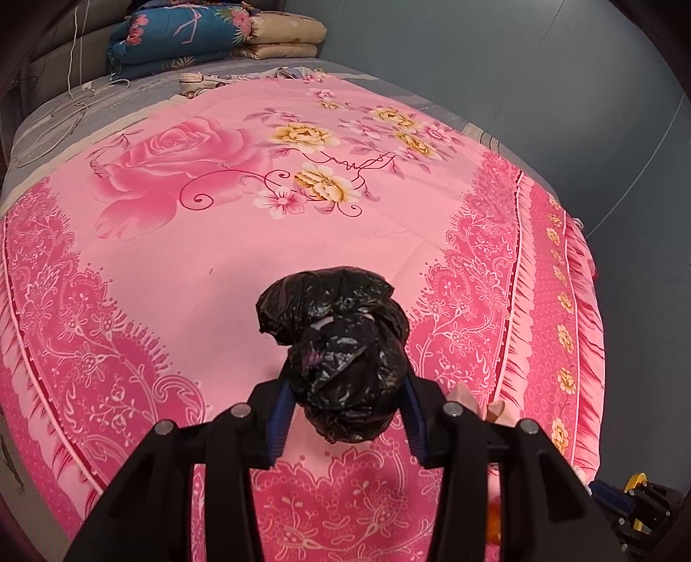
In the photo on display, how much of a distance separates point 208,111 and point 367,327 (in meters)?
0.562

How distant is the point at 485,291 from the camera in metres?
0.314

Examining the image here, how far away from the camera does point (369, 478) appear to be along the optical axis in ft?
0.524

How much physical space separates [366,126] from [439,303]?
1.468 ft

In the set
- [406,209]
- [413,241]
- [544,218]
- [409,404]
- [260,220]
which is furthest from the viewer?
[544,218]

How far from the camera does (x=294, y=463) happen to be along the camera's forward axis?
15.5 cm

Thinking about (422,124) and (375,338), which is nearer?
(375,338)

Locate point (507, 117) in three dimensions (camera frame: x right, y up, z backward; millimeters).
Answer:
(878, 958, -1001)

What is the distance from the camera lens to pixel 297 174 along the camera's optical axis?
342 mm

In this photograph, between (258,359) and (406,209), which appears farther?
(406,209)

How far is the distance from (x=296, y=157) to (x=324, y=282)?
329 millimetres

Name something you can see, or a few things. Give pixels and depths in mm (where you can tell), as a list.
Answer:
- crumpled black plastic bag (340, 346): 95 mm
- orange scrap (495, 519)
- pink bedspread (181, 268): 210 mm

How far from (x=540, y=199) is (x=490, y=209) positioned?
34.4 centimetres

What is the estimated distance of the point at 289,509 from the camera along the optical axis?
0.436ft

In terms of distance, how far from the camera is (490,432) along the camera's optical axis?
0.225ft

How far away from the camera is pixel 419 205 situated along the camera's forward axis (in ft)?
1.236

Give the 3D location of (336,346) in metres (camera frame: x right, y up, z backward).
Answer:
(-0.003, -0.019, -0.094)

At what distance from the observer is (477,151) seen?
24.12 inches
